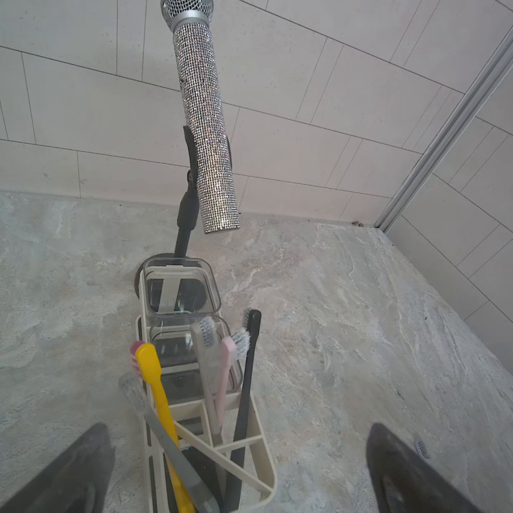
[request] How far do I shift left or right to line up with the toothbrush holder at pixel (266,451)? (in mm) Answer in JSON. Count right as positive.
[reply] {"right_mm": 20}
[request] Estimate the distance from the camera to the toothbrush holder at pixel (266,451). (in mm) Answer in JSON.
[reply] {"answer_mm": 209}
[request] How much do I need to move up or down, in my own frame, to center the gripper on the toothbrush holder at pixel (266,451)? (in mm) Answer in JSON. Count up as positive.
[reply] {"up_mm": -117}
